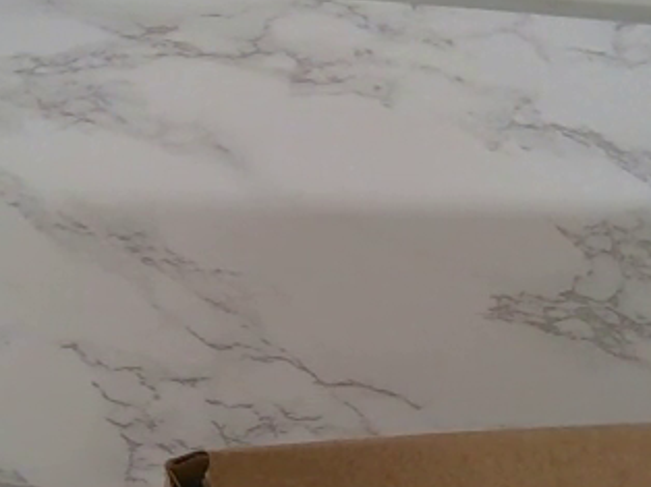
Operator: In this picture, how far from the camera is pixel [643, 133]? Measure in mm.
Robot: It's roughly 380 mm from the lens.
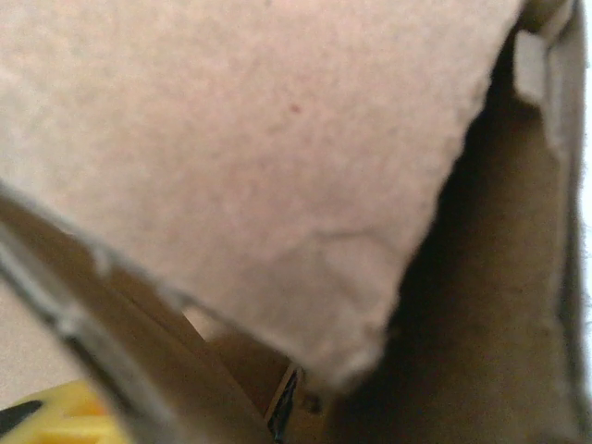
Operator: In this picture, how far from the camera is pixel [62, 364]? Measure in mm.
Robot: It's roughly 158 mm from the lens.
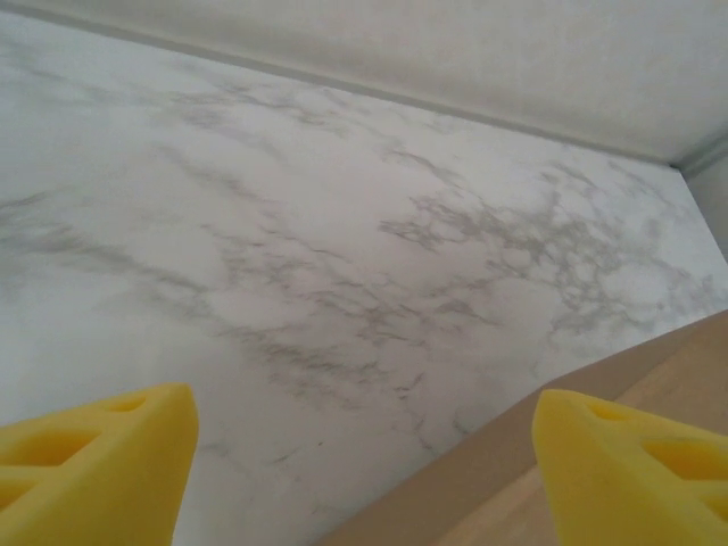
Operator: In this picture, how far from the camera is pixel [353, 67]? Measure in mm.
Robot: It's roughly 489 mm from the lens.
